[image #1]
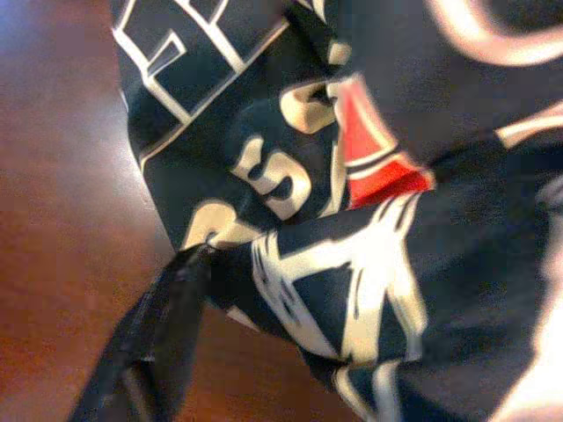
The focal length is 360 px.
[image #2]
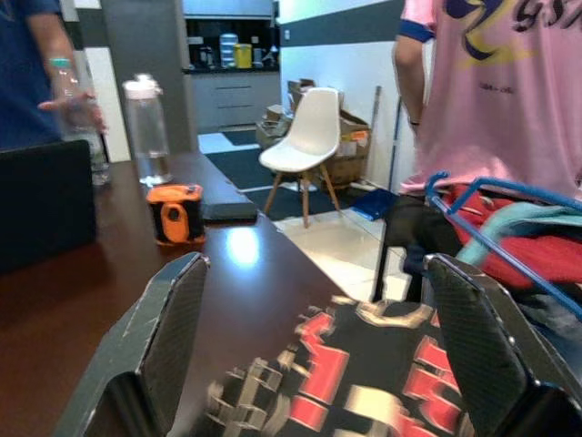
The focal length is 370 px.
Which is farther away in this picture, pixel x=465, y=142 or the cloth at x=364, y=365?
pixel x=465, y=142
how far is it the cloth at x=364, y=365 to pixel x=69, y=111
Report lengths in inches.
33.8 in
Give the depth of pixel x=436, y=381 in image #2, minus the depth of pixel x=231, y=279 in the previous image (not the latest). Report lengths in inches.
6.3 in
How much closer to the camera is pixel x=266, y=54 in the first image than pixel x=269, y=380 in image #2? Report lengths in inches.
7.3 in
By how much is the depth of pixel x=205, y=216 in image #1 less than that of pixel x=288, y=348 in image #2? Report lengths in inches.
10.3 in
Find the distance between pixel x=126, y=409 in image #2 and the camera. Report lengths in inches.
2.6 in
